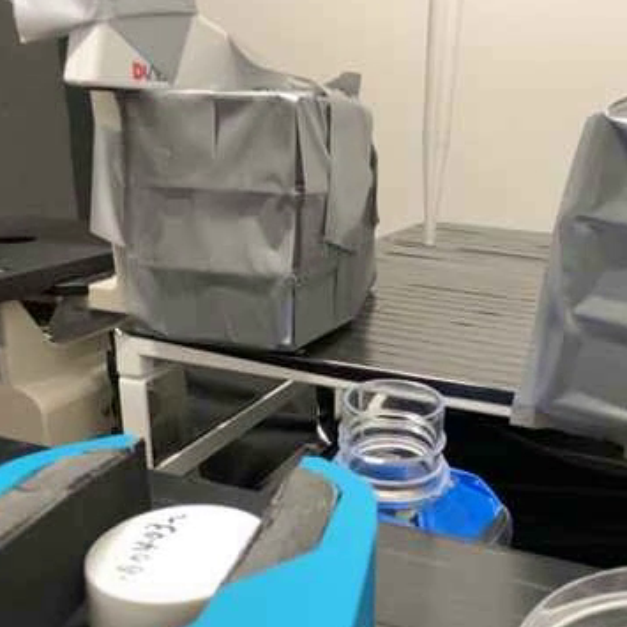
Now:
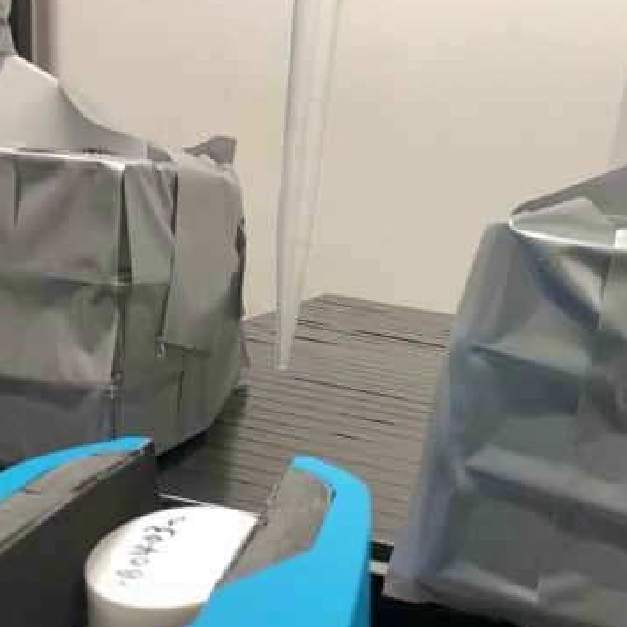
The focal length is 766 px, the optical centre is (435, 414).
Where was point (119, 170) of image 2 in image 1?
[294, 101]
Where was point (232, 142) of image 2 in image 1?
[357, 76]
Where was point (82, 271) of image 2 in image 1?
[268, 184]
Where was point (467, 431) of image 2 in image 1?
[574, 285]
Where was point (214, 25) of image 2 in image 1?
out of view
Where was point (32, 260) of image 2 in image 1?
[230, 178]
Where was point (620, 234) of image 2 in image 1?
out of view
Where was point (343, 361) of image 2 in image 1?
[451, 271]
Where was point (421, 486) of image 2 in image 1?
[538, 334]
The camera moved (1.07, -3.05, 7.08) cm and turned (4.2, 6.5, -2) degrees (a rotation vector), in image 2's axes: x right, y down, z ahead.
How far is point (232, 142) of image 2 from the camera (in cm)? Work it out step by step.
In image 1: (357, 76)
Lens distortion: small
Without the rotation = (357, 76) rotated by (-4.2, -6.5, 2) degrees = (282, 132)
Disparity in x = 282 - 232 = 50 px
Pixels from centre = 282 - 435 = -153 px
Depth = (focal length * move right - pixels from centre * move ahead) / disparity = (766 * 1.07 - (-153) * 7.08) / 50 = (819.62 - (-1083.24)) / 50 = 1902.86 / 50 = 38.1 cm
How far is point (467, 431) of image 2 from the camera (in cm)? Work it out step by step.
In image 1: (574, 285)
Lens distortion: small
Without the rotation = (574, 285) rotated by (-4.2, -6.5, 2) degrees = (488, 347)
Disparity in y = 347 - 431 = -84 px
Pixels from centre = 347 - 414 = -67 px
Depth = (focal length * move down - pixels from centre * move ahead) / disparity = (766 * (-3.05) - (-67) * 7.08) / (-84) = (-2336.3 - (-474.36)) / (-84) = -1861.94 / (-84) = 22.2 cm
